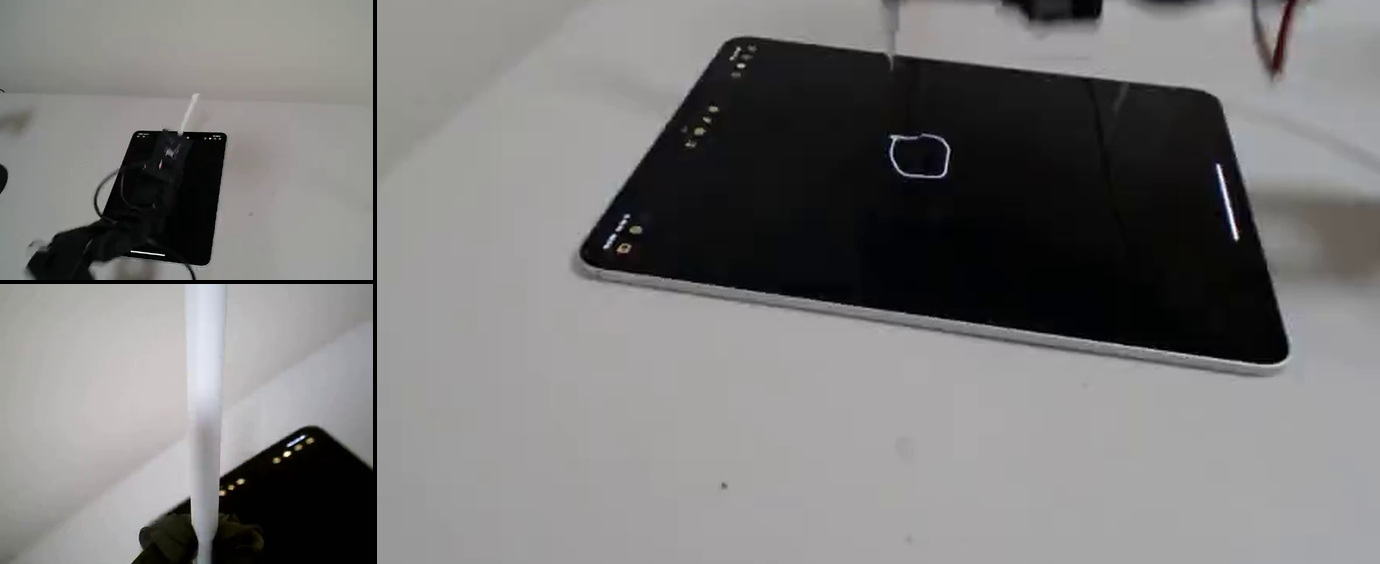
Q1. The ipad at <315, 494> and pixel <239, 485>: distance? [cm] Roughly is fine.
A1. Roughly 6cm.

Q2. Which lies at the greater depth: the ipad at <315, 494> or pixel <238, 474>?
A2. Pixel <238, 474>.

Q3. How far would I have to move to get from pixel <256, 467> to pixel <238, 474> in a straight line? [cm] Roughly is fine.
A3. Estimated: 2cm.

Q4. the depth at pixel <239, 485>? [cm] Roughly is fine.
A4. Its depth is about 19cm.

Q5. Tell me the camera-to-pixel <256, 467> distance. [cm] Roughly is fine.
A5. 19cm.

